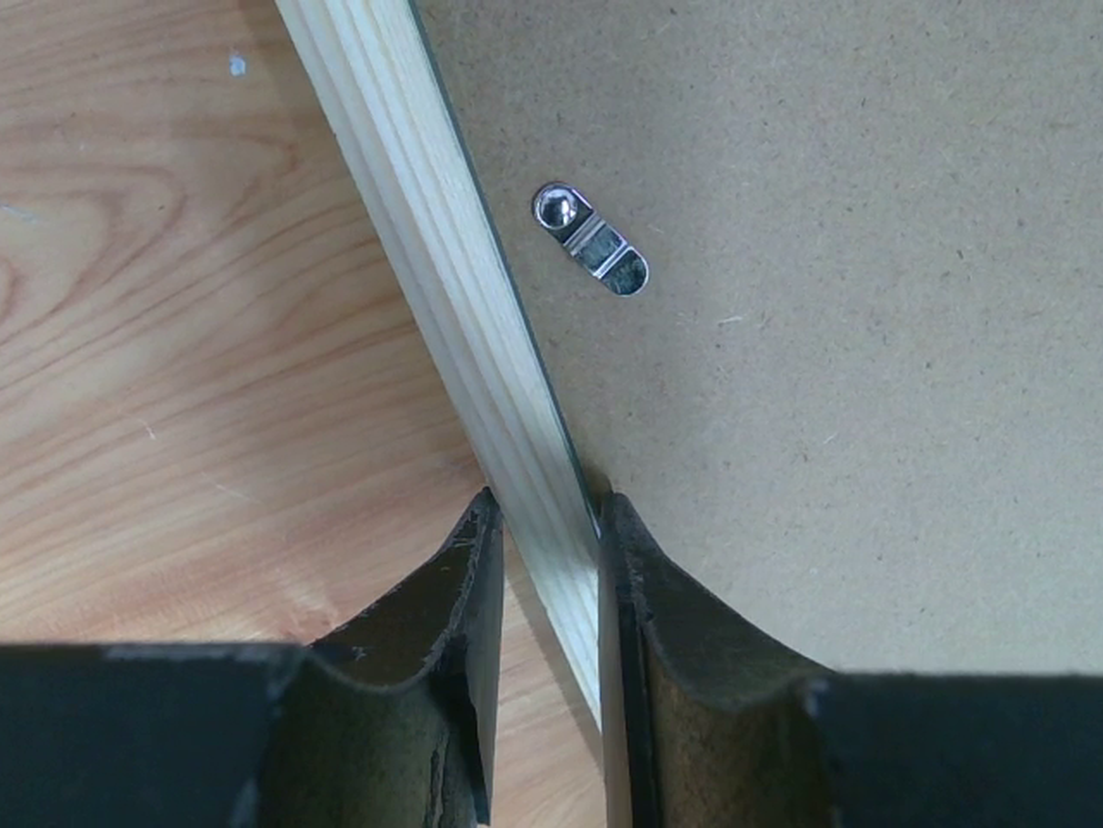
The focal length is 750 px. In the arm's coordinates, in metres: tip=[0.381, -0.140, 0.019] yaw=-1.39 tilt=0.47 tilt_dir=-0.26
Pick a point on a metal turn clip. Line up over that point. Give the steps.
Metal turn clip: pixel (592, 238)
Spot straight below the gripper: (553, 508)
Offset right in the image: about 0.007 m
Offset up in the image: about 0.054 m
Image right, in the arm's axes = (cos(yaw), sin(yaw)) = (cos(-1.39), sin(-1.39)) = (0.180, -0.984)
Image up, in the arm's axes = (-sin(yaw), cos(yaw)) = (0.984, 0.180)
Move = offset right * image right + offset up * image up = 0.007 * (0.180, -0.984) + 0.054 * (0.984, 0.180) = (0.054, 0.003) m
Target = tip + move = (0.381, -0.140) + (0.054, 0.003) = (0.435, -0.137) m
Length of the move = sqrt(0.054^2 + 0.003^2) = 0.054 m
Lined up already (within 0.02 m)? 0.054 >= 0.02, so no
